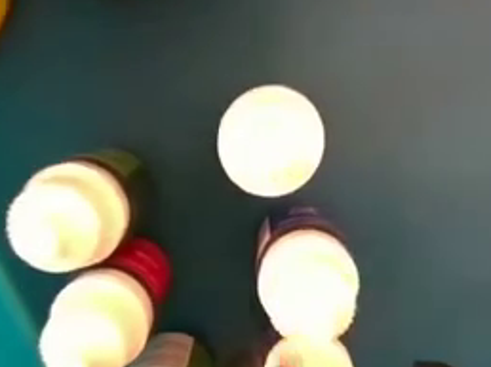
If the image were rotated by 180 degrees, would the white cap at (273, 134) lie to the right or left of the small white-capped bottle at (99, 320)?
left
From the camera's view, which side of the small white-capped bottle at (99, 320) faces away from the white cap at (273, 134), right or left, so a sideways reach there won't hit the white cap at (273, 134)?
left
